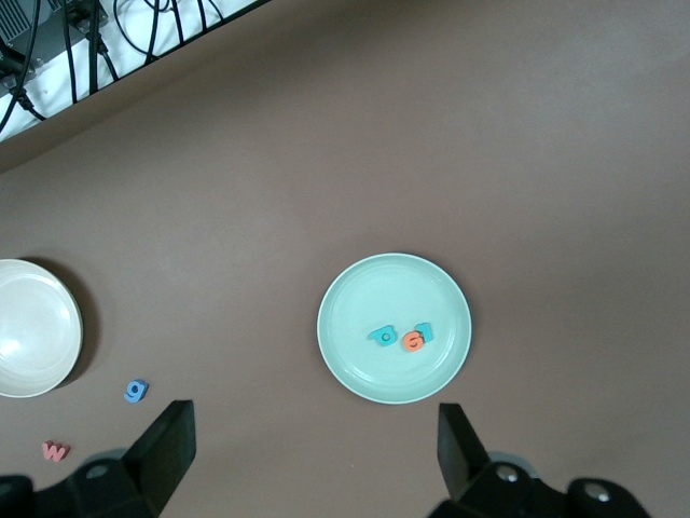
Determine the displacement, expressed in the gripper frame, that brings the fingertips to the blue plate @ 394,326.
right: 7.7 centimeters, then down: 7.4 centimeters, then forward: 39.1 centimeters
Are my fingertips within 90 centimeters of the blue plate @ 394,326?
yes
